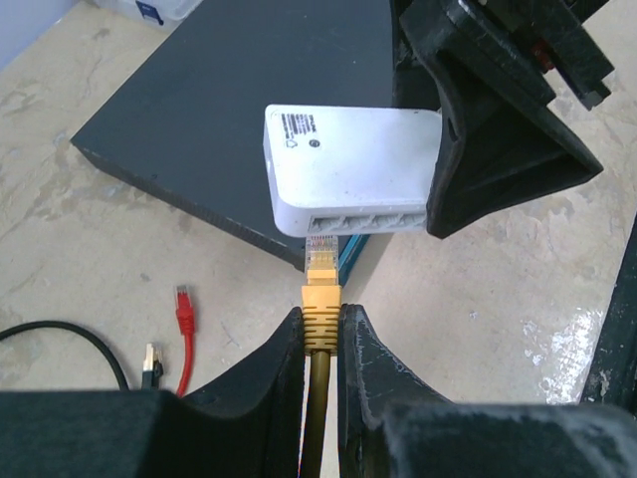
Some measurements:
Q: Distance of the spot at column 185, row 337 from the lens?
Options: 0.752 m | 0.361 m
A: 0.361 m
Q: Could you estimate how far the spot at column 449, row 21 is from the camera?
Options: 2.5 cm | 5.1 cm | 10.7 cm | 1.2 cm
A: 10.7 cm
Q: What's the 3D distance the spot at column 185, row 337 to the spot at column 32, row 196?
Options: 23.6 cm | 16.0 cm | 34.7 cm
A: 23.6 cm
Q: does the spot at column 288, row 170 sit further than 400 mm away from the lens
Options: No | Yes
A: No
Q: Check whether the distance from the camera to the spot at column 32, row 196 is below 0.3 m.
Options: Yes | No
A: No
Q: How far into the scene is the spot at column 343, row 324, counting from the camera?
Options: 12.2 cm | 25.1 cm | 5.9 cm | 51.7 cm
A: 12.2 cm
